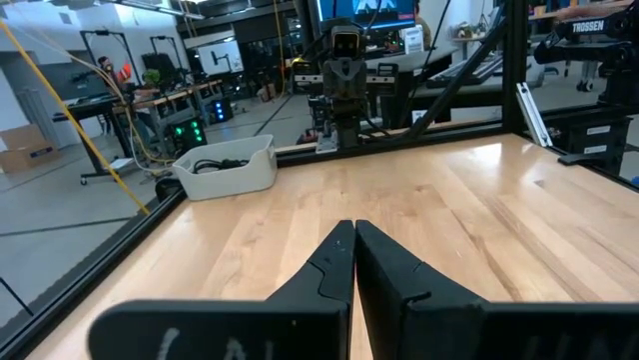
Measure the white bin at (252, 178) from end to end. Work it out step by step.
True span ~ 19.1 cm
Edges: (179, 177), (275, 160)
Span in the image = sqrt((275 - 179)**2 + (177 - 160)**2) = 97 px
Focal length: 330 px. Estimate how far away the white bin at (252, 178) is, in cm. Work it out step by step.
Depth = focal length * true span / span in the image = 330 * 19.1 / 97 = 65.0 cm
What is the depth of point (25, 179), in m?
4.643
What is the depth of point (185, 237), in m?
0.518
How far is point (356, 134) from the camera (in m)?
0.743
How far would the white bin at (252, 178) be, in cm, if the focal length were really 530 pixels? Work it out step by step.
Depth = focal length * true span / span in the image = 530 * 19.1 / 97 = 104.4 cm
